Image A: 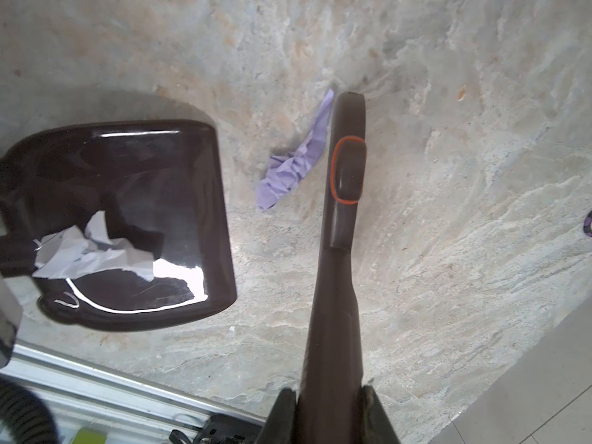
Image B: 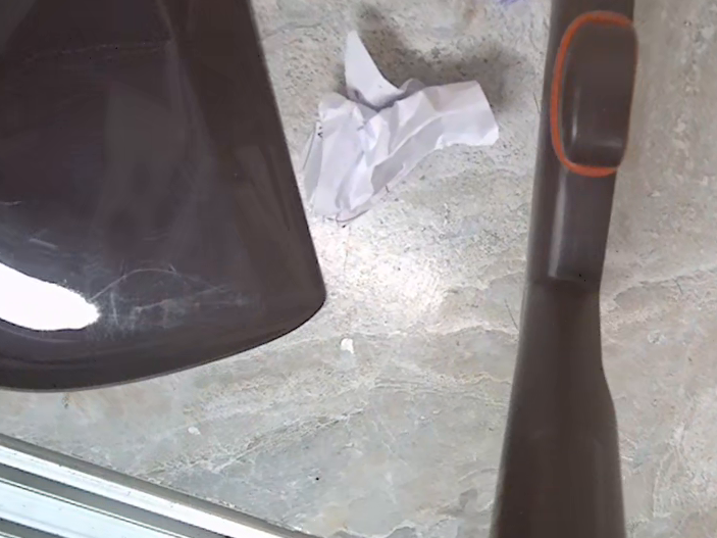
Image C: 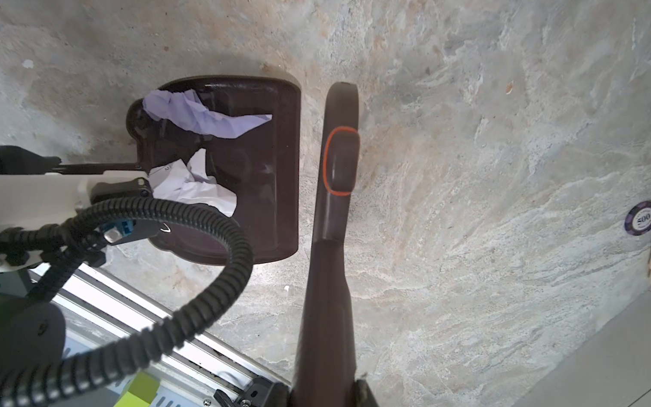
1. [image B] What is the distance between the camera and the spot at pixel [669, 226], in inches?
10.4
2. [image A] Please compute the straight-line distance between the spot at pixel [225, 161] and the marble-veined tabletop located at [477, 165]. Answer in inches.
9.3
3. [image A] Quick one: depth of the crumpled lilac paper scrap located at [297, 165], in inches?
9.9
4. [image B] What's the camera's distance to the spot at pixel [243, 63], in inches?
10.4
